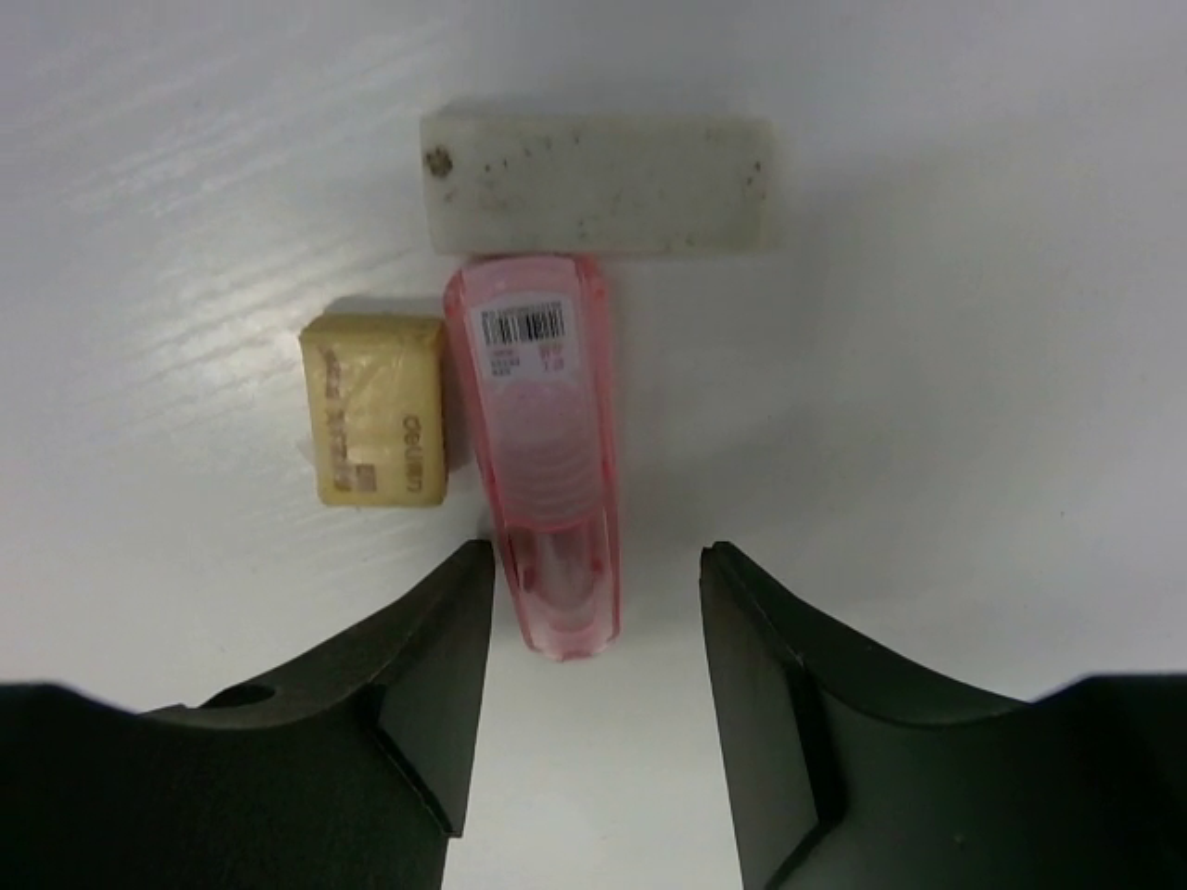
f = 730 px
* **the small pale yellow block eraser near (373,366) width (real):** 0.022 m
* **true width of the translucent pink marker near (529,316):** 0.024 m
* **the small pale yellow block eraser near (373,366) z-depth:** 0.120 m
